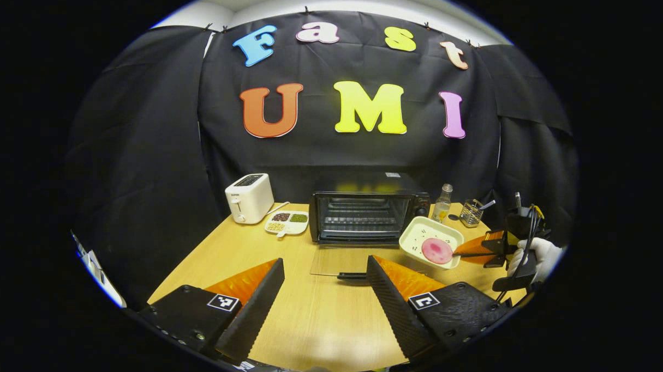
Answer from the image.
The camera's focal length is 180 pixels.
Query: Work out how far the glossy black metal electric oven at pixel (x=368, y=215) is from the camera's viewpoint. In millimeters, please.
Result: Roughly 558 millimeters.
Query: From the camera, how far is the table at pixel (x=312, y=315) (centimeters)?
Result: I'd estimate 25.7 centimeters.
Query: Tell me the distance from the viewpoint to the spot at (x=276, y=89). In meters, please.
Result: That's 0.655 meters.
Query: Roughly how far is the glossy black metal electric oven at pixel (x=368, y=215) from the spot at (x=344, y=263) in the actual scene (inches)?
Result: It comes to 8.0 inches.
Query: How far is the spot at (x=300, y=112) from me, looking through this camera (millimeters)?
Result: Close to 704 millimeters.
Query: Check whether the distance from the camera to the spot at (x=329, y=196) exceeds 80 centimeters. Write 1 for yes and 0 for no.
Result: 0
